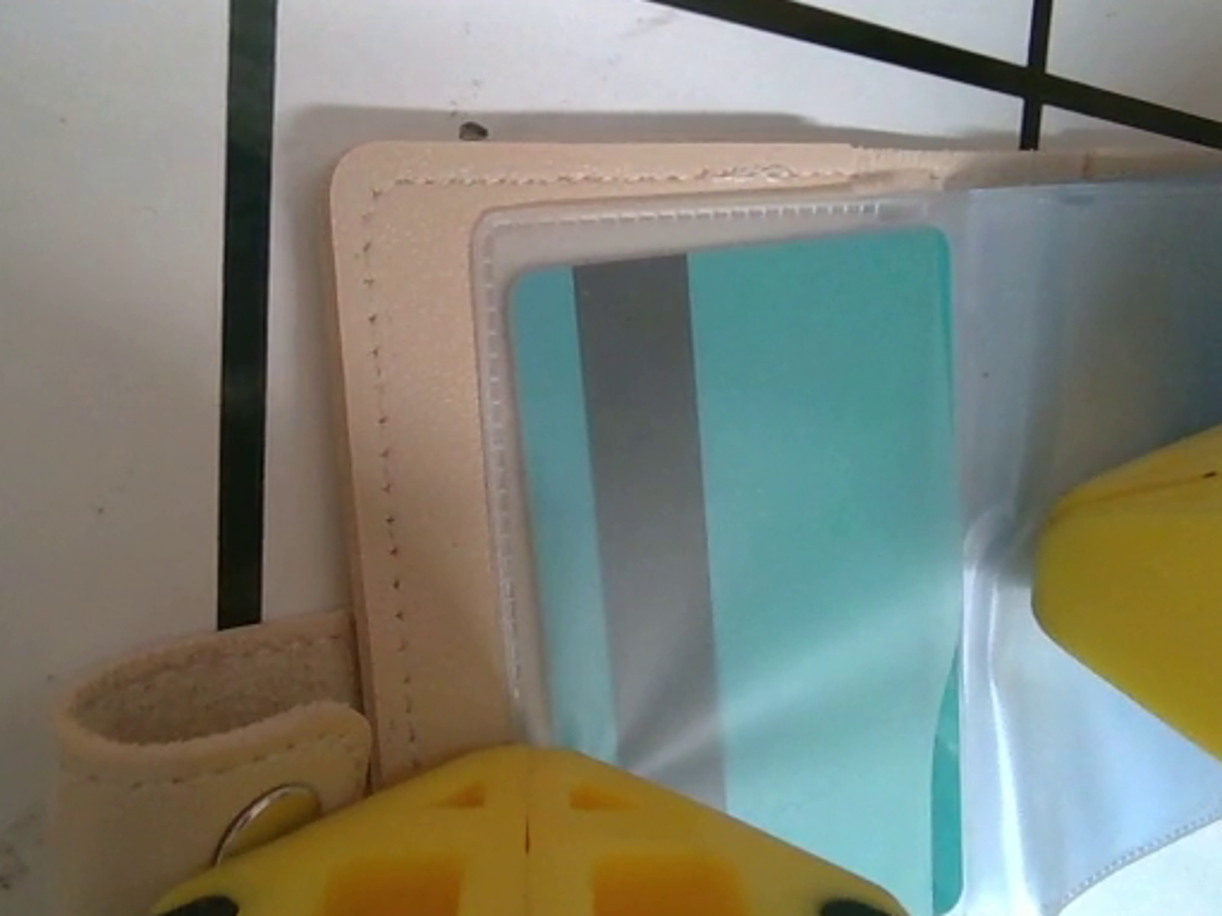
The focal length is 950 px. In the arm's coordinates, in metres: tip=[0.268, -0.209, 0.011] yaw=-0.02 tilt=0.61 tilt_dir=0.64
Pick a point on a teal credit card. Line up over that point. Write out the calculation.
Teal credit card: pixel (740, 410)
Spot straight below the gripper: (510, 779)
Offset right in the image ≈ 0.021 m
Offset up in the image ≈ 0.037 m
Image right, in the arm's axes = (cos(yaw), sin(yaw)) = (cos(-0.02), sin(-0.02)) = (1.000, -0.020)
Image up, in the arm's axes = (-sin(yaw), cos(yaw)) = (0.020, 1.000)
Move = offset right · image right + offset up · image up = 0.021 · (1.000, -0.020) + 0.037 · (0.020, 1.000) = (0.022, 0.037) m
Target = tip + move = (0.268, -0.209) + (0.022, 0.037) = (0.290, -0.172) m
Distance to move = √(0.022² + 0.037²) = 0.043 m
Already lined up (within 0.02 m)? 0.043 ≥ 0.02, so no
